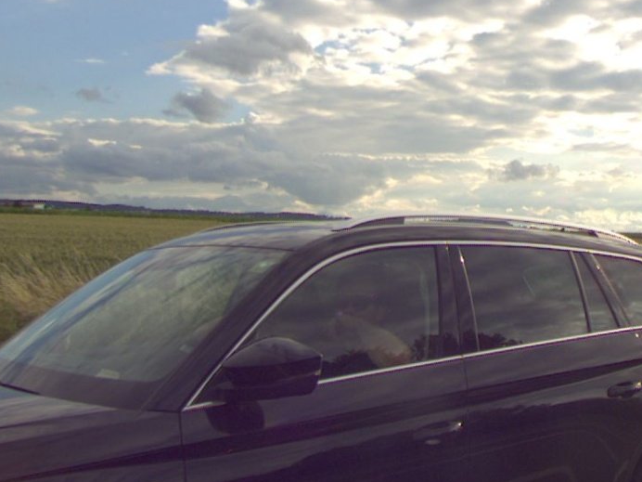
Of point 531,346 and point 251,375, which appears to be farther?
point 251,375

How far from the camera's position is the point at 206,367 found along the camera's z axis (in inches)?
170

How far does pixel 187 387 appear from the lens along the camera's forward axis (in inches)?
170

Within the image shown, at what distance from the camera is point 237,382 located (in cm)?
397

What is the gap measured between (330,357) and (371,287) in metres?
0.36

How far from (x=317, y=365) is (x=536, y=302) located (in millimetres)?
1055

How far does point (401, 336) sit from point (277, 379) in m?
0.87

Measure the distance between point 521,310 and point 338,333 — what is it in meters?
0.92

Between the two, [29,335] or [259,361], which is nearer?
[29,335]

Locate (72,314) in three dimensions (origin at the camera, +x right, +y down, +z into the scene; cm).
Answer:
(-97, 28, 372)

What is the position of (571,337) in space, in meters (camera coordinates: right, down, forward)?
(0.98, 0.36, 3.50)

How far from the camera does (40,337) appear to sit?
368 centimetres

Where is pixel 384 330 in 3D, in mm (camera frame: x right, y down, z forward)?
(224, 299, 3174)

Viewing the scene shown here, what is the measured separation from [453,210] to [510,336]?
0.74 m

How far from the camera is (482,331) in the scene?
3.26m

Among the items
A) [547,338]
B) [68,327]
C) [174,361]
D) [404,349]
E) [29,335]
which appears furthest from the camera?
[174,361]

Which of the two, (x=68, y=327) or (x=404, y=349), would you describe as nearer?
(x=404, y=349)

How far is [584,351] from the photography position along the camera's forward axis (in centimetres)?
362

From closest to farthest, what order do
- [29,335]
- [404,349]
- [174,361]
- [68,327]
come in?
[404,349], [29,335], [68,327], [174,361]

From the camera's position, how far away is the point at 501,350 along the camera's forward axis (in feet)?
10.1

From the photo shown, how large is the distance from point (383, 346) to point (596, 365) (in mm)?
1003

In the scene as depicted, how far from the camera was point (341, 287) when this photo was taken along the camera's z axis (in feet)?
11.2

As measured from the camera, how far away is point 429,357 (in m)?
3.26
